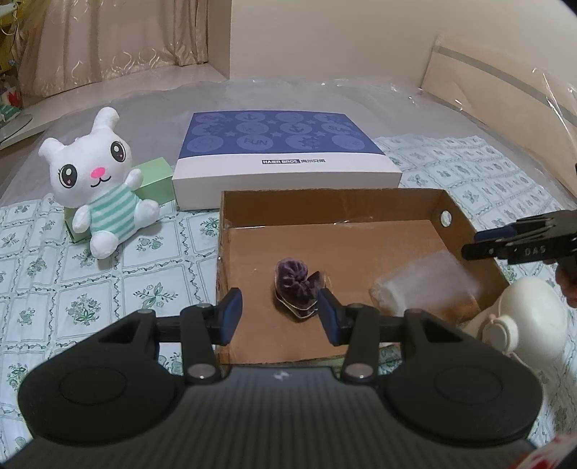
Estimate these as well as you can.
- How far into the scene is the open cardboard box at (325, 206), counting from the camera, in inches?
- The open cardboard box at (325, 206) appears at a camera distance of 14.3 inches.
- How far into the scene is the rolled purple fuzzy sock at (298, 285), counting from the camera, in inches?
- The rolled purple fuzzy sock at (298, 285) appears at a camera distance of 10.4 inches.
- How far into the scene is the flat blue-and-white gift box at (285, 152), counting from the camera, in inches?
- The flat blue-and-white gift box at (285, 152) appears at a camera distance of 16.6 inches.
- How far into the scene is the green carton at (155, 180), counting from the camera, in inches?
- The green carton at (155, 180) appears at a camera distance of 14.7 inches.
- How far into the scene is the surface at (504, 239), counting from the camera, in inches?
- The surface at (504, 239) appears at a camera distance of 7.5 inches.
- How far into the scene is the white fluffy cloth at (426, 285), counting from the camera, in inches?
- The white fluffy cloth at (426, 285) appears at a camera distance of 11.2 inches.
